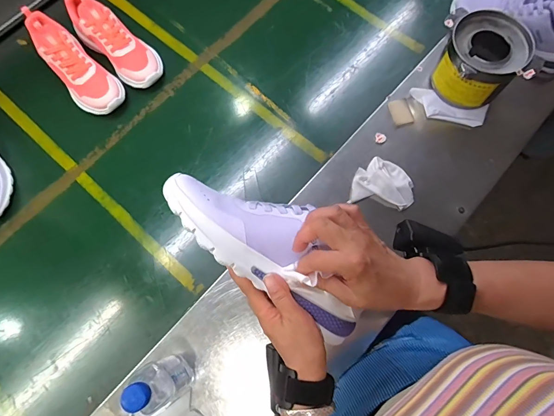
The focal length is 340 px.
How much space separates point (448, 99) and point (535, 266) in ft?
1.50

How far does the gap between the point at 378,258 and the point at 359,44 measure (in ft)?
2.10

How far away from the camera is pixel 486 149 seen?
67.6 cm

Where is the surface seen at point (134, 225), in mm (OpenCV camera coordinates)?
(-278, 34, 677)

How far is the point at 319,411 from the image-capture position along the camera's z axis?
0.33m

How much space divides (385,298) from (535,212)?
4.661ft

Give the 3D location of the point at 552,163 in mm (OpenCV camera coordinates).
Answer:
(1032, -168, 1266)

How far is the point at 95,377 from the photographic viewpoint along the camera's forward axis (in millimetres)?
601

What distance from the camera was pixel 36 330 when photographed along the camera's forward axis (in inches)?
24.50

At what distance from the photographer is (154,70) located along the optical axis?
0.73m

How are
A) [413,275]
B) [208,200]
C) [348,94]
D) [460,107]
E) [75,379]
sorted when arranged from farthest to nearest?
[348,94], [460,107], [75,379], [208,200], [413,275]

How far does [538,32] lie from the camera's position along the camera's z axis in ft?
2.13

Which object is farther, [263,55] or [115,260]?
[263,55]

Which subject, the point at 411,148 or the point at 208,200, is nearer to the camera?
the point at 208,200

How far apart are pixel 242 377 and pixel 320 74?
2.057 feet

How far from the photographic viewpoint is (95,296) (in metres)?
0.65

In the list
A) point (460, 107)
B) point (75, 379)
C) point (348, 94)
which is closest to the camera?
point (75, 379)

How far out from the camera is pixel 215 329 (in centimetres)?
59.3

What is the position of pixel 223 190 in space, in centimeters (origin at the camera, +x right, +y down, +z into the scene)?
(-10.5, -3.5, 67.9)

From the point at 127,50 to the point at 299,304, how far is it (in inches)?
25.62

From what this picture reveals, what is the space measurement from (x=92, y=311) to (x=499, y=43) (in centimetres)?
89.9

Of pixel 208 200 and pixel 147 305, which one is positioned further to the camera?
pixel 147 305

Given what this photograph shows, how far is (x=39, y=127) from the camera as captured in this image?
2.436ft
